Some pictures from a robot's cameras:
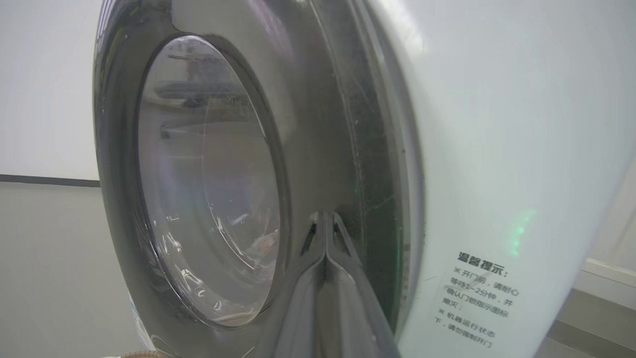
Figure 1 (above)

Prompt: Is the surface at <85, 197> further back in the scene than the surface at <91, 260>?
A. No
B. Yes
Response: B

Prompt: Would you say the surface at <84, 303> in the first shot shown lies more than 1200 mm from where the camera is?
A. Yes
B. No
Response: B

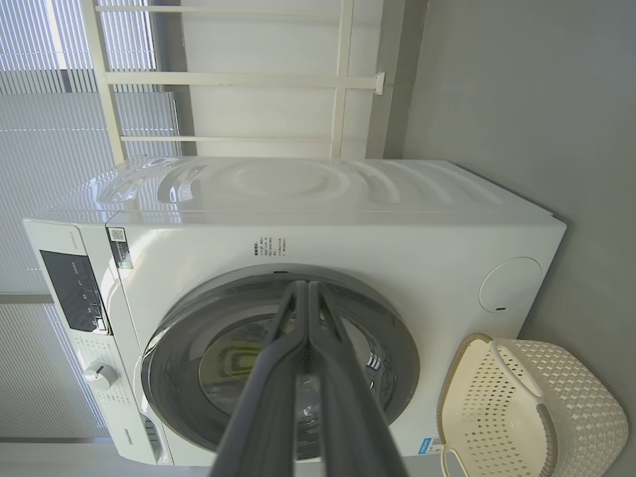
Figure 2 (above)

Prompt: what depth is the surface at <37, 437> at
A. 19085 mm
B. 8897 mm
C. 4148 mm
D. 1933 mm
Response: D

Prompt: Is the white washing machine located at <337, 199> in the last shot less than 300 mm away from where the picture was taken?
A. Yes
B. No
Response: B

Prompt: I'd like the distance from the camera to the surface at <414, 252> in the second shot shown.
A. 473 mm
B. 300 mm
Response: A

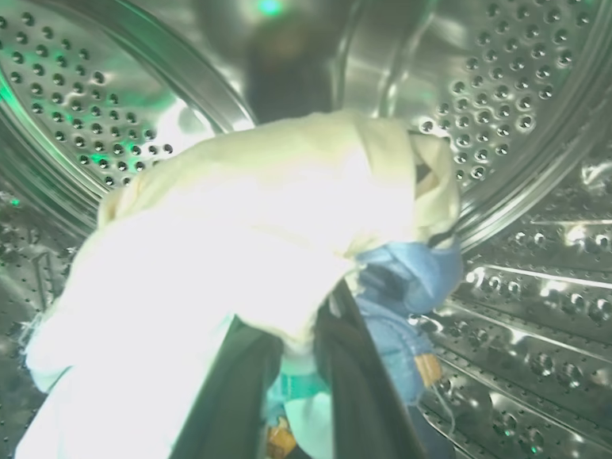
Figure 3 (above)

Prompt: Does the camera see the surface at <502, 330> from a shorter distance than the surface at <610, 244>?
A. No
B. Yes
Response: A

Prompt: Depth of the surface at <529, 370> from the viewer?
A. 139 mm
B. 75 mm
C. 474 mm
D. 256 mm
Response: D

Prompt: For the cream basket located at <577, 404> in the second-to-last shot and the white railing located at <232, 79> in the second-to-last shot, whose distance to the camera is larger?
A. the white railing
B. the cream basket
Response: A

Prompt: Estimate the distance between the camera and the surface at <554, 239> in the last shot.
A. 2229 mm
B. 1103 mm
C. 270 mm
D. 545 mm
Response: C

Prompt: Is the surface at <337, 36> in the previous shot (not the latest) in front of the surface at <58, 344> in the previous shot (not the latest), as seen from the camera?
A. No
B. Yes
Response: B

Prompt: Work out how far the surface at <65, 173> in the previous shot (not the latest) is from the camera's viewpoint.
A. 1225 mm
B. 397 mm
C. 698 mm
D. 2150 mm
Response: A

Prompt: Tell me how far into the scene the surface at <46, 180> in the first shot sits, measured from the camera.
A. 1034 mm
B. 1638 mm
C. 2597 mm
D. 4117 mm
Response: A

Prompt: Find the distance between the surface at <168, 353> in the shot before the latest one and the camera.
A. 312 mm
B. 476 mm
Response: B

